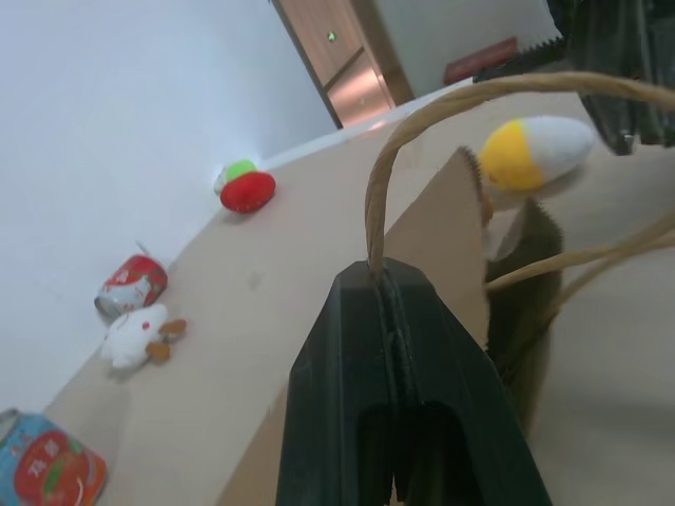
Prompt: The point at (150, 250) — depth, in mm? Digits only.
Response: 651

Prompt: closer one? the point at (194, 61) / the point at (500, 148)
Response: point at (500, 148)

Prompt: Can you tell how far the point at (153, 338) is from the camera, in mm? Digits only.
Response: 450

Prompt: What depth would a depth sensor at the camera report for the point at (170, 244), in mm? Digits only.
Response: 682

